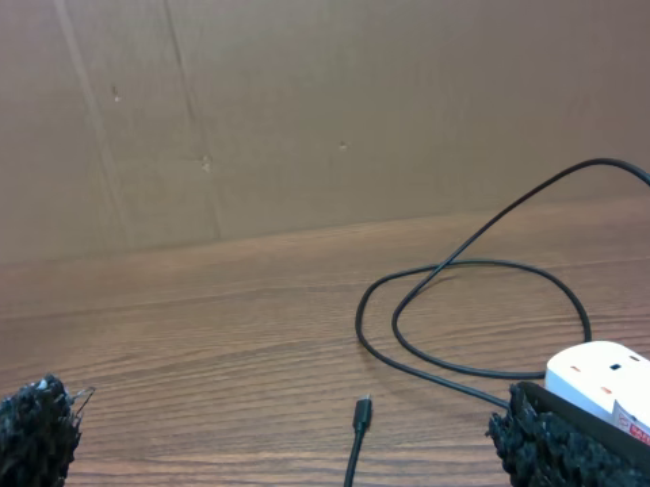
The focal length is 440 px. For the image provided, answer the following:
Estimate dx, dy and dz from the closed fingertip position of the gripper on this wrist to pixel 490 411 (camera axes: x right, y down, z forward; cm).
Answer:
(12.2, 8.4, 22.1)

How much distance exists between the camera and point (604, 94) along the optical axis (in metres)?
0.569

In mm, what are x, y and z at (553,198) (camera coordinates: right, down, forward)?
(312, -62, 624)

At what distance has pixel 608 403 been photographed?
0.921 feet

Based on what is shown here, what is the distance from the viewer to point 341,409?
333mm

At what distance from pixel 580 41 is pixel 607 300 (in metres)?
0.327

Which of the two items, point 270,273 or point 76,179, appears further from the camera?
point 76,179

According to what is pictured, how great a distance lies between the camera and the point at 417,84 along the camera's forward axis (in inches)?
22.30

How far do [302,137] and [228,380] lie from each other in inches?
13.66

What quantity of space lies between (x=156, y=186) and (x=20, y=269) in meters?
0.267

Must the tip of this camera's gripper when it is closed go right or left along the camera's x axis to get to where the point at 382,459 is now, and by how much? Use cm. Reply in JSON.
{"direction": "right", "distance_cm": 4.4}

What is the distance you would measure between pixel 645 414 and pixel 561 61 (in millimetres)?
457

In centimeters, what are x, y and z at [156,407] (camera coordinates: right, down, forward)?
(-14.1, 13.7, 35.6)

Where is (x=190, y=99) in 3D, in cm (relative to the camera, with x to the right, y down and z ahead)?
(-18.2, -19.4, 57.7)

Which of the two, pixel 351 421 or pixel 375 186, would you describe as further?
pixel 375 186

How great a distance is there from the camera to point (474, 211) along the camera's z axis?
62.5 centimetres

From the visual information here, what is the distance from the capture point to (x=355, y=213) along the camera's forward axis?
64.0 cm

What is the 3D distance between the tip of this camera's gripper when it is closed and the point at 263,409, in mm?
268

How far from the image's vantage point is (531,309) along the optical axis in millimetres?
414

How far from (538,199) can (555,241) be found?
0.400ft

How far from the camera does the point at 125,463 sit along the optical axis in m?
0.309

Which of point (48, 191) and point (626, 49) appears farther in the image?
point (48, 191)

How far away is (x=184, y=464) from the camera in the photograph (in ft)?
0.992

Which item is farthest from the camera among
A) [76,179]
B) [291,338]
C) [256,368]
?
[76,179]

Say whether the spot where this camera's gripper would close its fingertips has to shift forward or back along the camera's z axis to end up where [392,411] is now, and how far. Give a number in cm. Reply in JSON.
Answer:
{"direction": "forward", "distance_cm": 23.2}

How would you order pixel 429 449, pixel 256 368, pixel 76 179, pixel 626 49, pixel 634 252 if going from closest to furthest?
pixel 429 449 → pixel 256 368 → pixel 634 252 → pixel 626 49 → pixel 76 179

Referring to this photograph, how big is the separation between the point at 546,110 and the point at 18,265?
813 mm
